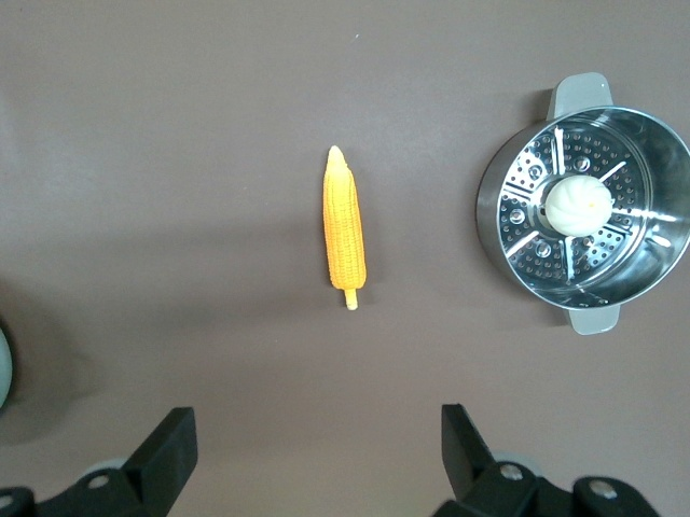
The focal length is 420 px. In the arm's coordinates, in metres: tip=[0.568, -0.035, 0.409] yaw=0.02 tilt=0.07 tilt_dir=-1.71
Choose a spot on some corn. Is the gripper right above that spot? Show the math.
Corn: pixel (341, 207)
Spot straight below the gripper: (339, 253)
Offset right in the image ≈ 0.003 m
Offset up in the image ≈ 0.058 m
Image right, in the arm's axes = (cos(yaw), sin(yaw)) = (cos(0.02), sin(0.02)) = (1.000, 0.020)
Image up, in the arm's axes = (-sin(yaw), cos(yaw)) = (-0.020, 1.000)
Move = offset right * image right + offset up * image up = 0.003 * (1.000, 0.020) + 0.058 * (-0.020, 1.000) = (0.002, 0.058) m
New position = tip + move = (0.568, -0.035) + (0.002, 0.058) = (0.570, 0.023) m
Length of the move = sqrt(0.002^2 + 0.058^2) = 0.058 m
Lined up (within 0.02 m)? 0.058 >= 0.02, so no
